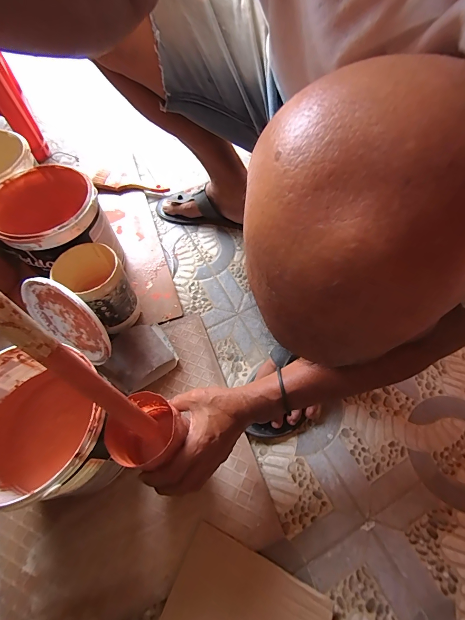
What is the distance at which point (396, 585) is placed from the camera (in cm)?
41.0

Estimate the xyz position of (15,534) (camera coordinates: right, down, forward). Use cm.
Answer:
(-31.4, 32.5, 43.0)

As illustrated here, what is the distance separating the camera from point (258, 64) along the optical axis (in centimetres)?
42.1

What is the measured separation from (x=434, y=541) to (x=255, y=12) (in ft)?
2.605

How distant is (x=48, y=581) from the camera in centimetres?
40.4

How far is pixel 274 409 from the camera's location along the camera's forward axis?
38.6cm

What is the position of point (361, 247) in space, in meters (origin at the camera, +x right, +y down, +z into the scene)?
(0.040, -0.019, 0.092)

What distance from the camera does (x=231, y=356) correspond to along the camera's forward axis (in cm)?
57.5

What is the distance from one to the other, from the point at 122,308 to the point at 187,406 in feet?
0.765

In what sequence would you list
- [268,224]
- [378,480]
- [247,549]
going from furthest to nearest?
[378,480]
[247,549]
[268,224]

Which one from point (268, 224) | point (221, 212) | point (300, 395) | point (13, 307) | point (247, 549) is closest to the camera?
point (268, 224)

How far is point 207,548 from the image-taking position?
424mm

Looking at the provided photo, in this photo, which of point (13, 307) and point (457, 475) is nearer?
point (13, 307)

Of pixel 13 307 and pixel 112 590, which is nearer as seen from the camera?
pixel 13 307

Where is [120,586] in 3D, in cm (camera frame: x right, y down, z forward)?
(-15.3, 37.8, 40.6)

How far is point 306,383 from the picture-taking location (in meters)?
0.376

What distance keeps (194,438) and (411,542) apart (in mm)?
366

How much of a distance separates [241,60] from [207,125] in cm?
9.8

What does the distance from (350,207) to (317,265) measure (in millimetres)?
20

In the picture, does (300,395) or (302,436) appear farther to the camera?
(302,436)

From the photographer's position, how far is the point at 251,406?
0.387m

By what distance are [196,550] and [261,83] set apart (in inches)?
26.60

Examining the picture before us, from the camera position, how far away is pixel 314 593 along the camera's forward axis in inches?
15.92
